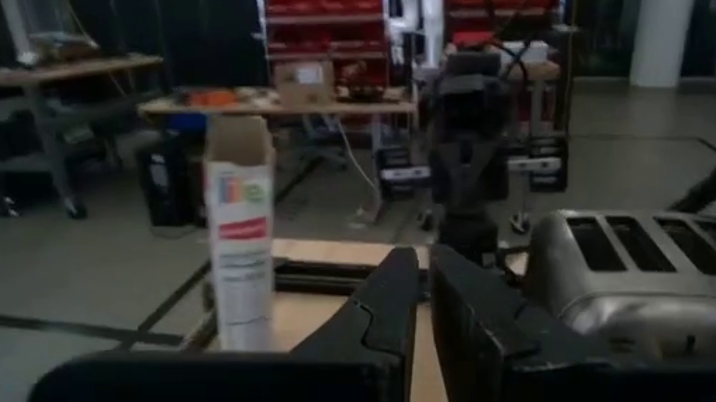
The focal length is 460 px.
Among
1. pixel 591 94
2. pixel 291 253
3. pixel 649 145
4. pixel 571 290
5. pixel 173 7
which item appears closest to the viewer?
pixel 571 290

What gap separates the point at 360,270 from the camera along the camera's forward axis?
0.824 meters

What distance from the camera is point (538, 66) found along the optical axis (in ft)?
8.019

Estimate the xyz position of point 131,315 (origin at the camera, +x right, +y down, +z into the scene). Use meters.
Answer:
(-1.105, 0.562, 2.313)

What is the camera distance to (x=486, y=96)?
1.388 feet

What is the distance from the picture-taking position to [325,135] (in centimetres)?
456.3

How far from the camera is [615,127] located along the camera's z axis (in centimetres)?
457.5

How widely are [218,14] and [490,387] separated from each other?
16.959 feet

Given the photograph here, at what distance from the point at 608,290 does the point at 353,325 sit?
1.445 feet

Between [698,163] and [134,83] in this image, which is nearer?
[698,163]

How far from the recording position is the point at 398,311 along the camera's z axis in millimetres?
72

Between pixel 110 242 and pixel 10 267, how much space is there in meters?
0.526

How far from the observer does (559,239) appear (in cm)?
53.8

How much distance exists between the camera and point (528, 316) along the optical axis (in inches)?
2.71

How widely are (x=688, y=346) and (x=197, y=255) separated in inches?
109.74

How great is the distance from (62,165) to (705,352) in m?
3.995

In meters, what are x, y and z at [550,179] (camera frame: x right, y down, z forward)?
(0.186, -0.021, 0.425)

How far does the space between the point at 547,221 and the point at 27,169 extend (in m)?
3.932

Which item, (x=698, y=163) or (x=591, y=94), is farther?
(x=591, y=94)

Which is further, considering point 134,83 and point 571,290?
point 134,83

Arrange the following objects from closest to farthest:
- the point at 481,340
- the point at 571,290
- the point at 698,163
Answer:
the point at 481,340
the point at 571,290
the point at 698,163

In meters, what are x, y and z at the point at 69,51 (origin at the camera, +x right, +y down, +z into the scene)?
(-2.447, -1.277, 3.993)

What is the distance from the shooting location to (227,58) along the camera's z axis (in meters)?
4.728
